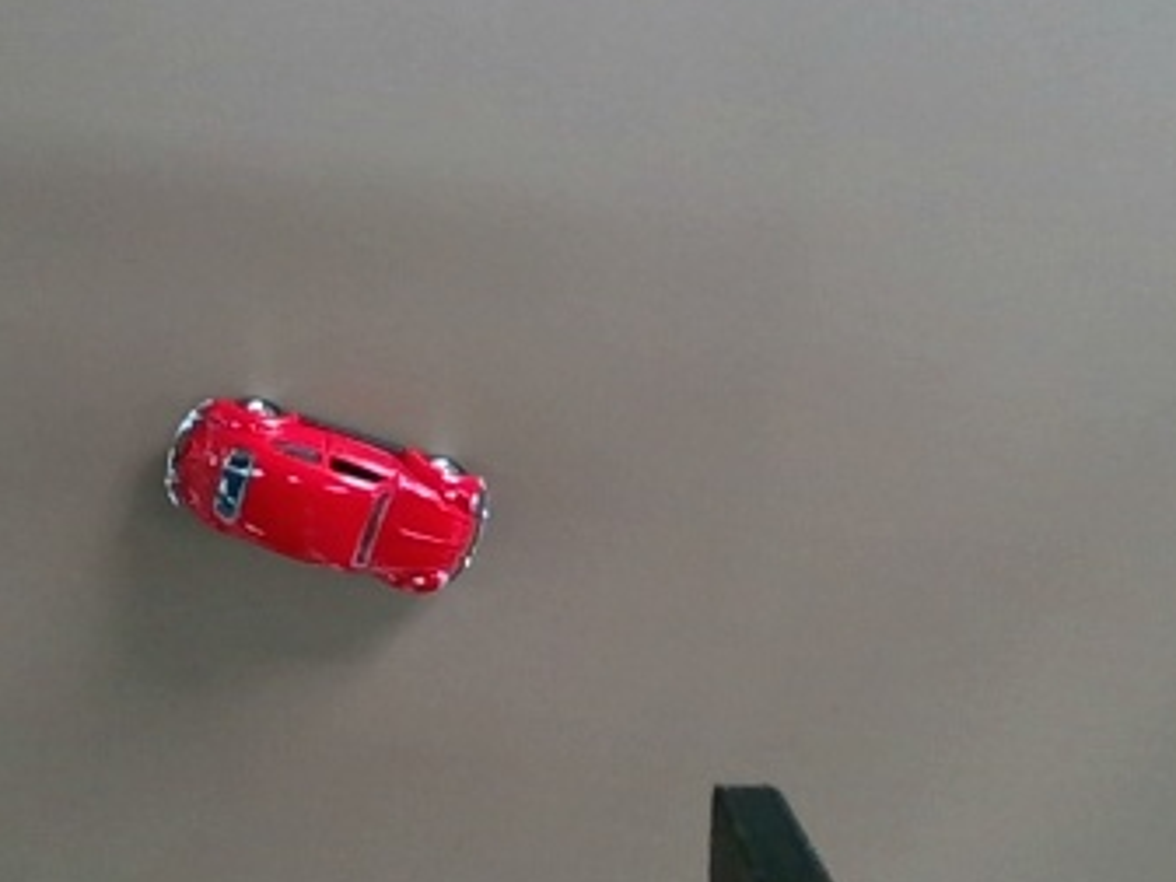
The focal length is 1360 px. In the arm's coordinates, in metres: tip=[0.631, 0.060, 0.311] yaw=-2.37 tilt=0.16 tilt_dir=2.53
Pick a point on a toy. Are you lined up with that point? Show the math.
Toy: pixel (323, 495)
Going straight down, the gripper lands at: (341, 263)
Offset right in the image: about -0.008 m
Offset up in the image: about -0.071 m
Image right, in the arm's axes = (cos(yaw), sin(yaw)) = (cos(-2.37), sin(-2.37)) = (-0.717, -0.697)
Image up, in the arm's axes = (-sin(yaw), cos(yaw)) = (0.697, -0.717)
Move = offset right * image right + offset up * image up = -0.008 * (-0.717, -0.697) + (-0.071) * (0.697, -0.717) = (-0.044, 0.056) m
Target = tip + move = (0.631, 0.060) + (-0.044, 0.056) = (0.587, 0.116) m
Distance to move = sqrt((-0.044)^2 + 0.056^2) = 0.071 m
Lined up (within 0.02 m)? 0.071 >= 0.02, so no
